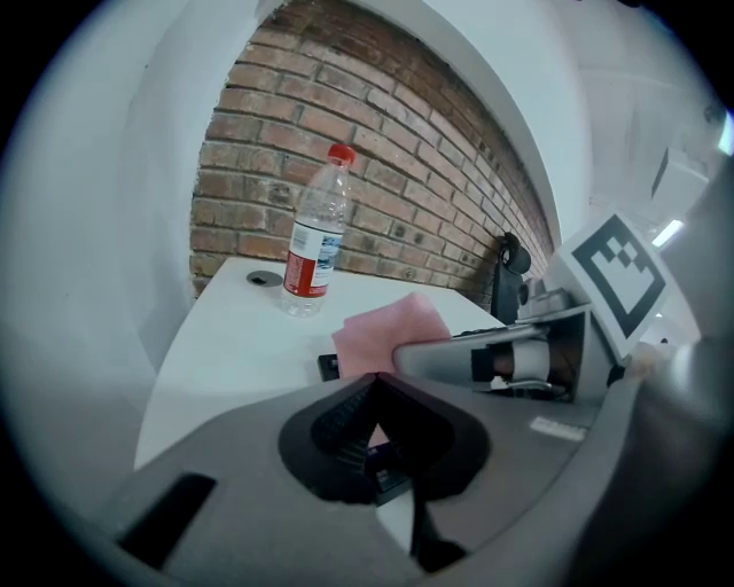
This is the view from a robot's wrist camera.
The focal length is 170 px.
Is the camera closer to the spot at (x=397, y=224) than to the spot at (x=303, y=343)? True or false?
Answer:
False.
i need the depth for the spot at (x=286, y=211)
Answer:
33.3 cm.
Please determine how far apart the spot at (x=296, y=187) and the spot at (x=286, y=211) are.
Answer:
5.6 cm.
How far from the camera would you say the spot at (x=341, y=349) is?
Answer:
15.5 cm.
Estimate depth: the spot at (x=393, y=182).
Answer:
40.3 cm.
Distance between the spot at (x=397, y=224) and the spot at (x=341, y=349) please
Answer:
40.9 cm.
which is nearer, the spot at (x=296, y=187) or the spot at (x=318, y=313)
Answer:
The spot at (x=318, y=313).
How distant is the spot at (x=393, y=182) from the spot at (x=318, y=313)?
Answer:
37.5 cm.
